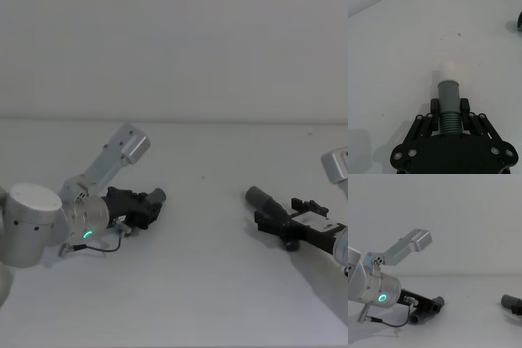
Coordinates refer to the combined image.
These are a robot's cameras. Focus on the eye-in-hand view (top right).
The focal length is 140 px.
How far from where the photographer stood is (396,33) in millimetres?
224

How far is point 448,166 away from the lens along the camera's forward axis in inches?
3.29

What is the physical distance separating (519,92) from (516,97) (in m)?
0.011

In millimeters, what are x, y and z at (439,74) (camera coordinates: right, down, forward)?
(6, -16, 189)

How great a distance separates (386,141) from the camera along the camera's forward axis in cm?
15.1

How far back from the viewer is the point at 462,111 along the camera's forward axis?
14.2 cm

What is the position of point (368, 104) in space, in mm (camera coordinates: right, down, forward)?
(-77, 20, 169)

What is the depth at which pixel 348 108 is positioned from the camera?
16.6cm

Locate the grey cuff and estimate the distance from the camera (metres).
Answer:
(448, 94), 0.151 metres

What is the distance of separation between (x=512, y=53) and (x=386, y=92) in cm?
18.5

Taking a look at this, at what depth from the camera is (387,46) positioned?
211 mm

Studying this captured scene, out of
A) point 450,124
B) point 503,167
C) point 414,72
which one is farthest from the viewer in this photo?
point 414,72

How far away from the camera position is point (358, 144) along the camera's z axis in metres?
0.149

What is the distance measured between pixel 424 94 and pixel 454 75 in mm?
45

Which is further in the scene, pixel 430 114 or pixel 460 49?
pixel 460 49

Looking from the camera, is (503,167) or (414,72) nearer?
(503,167)

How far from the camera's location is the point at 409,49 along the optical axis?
8.19 inches

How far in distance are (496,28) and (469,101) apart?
0.471ft
